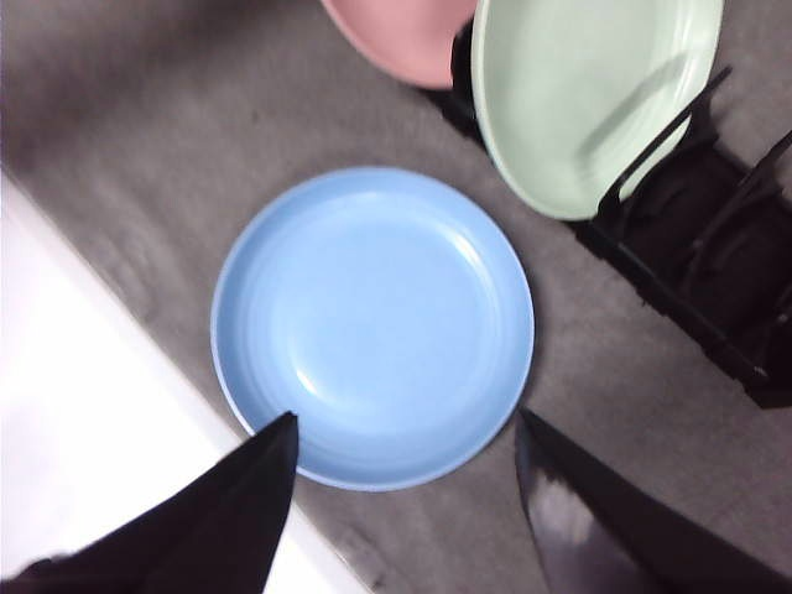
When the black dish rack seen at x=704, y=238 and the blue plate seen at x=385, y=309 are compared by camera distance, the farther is the blue plate.
